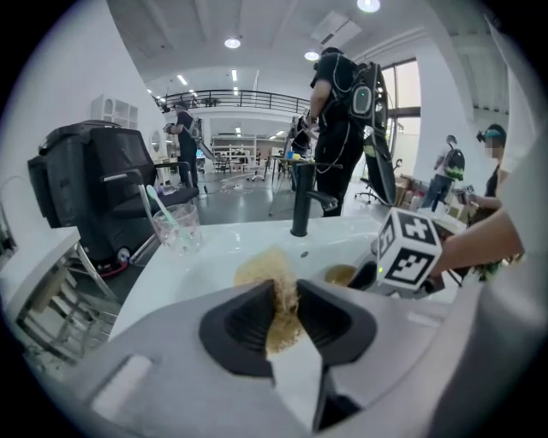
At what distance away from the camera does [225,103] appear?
13.703ft

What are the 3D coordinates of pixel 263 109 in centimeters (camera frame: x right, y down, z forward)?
(-59.5, -421.7, 415.8)

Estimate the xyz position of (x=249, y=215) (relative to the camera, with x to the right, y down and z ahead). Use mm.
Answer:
(-354, -32, 1558)

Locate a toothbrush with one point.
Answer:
[175,224]

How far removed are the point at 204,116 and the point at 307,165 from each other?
592.0cm

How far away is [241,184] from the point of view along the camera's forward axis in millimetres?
2979

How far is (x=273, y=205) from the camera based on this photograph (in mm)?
1893

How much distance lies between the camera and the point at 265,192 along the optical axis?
2453 mm

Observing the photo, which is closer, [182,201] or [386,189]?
[386,189]

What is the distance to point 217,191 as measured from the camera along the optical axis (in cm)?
239.5

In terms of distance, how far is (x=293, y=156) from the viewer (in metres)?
1.29

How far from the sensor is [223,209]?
5.478 ft

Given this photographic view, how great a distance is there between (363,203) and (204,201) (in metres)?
3.03

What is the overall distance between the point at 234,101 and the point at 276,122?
207.6 cm

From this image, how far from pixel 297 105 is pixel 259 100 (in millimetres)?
1656

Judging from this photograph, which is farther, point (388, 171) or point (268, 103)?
point (268, 103)

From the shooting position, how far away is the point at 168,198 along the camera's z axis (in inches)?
27.84
